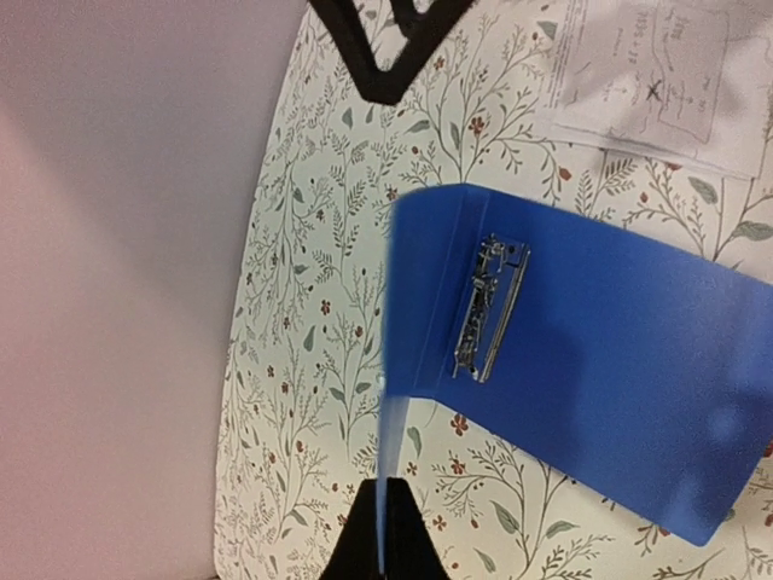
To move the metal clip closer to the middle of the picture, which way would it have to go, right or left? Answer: Left
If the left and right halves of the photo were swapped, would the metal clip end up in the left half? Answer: Yes
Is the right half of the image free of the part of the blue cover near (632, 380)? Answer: No
